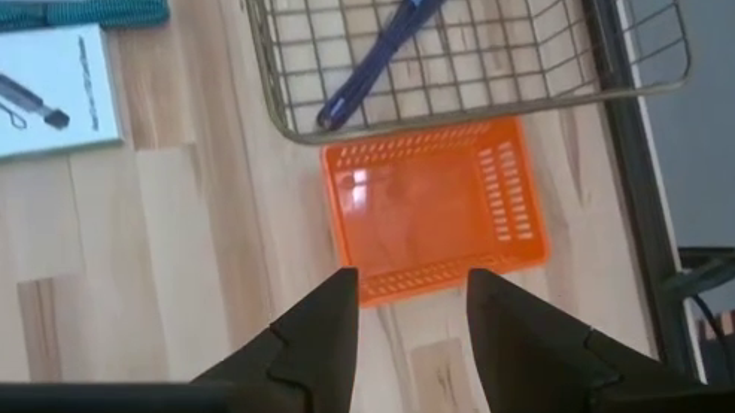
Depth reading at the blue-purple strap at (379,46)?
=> ~15.6 inches
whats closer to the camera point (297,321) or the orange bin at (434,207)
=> point (297,321)
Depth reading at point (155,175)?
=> ~14.0 inches
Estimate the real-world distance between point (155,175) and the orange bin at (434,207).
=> ~8.6 inches
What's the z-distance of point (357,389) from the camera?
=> ~14.6 inches
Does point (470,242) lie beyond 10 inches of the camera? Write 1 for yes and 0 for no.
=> 1
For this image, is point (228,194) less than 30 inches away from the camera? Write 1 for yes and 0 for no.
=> 1
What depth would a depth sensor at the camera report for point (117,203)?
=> ~13.7 inches
